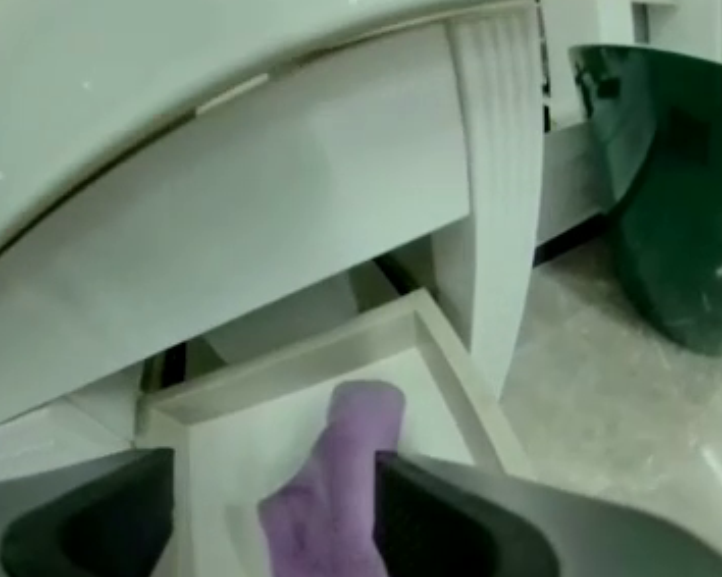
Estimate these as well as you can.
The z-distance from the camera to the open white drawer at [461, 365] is 20 centimeters.
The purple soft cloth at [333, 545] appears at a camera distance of 15 centimeters.
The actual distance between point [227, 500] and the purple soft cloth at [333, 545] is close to 11 centimeters.
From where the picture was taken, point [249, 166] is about 11 centimeters away.
